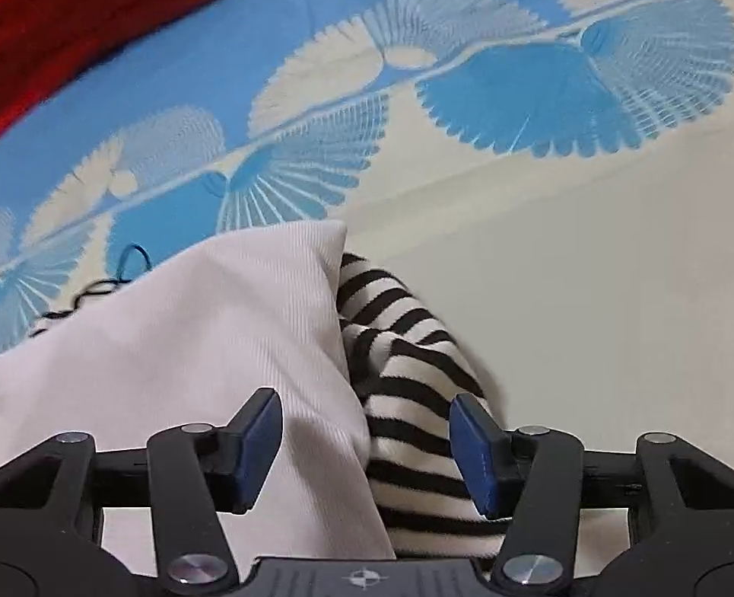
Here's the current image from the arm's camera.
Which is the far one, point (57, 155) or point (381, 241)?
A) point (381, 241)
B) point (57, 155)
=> B
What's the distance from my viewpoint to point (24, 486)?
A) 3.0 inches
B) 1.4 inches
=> A
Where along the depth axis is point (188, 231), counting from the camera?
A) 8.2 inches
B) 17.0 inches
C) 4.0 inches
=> B
